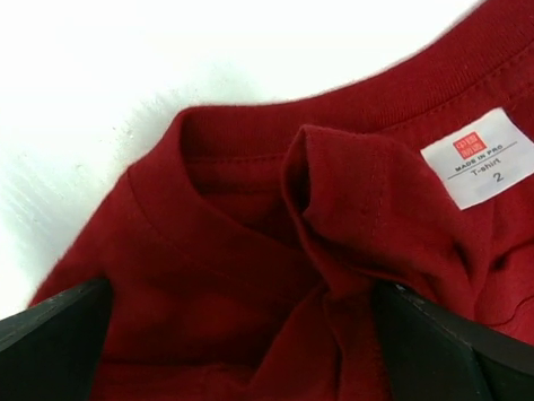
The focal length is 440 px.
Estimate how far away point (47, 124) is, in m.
0.128
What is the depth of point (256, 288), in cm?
13.4
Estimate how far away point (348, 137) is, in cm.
11.4
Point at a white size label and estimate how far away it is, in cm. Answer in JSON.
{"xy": [486, 158], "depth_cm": 11.9}
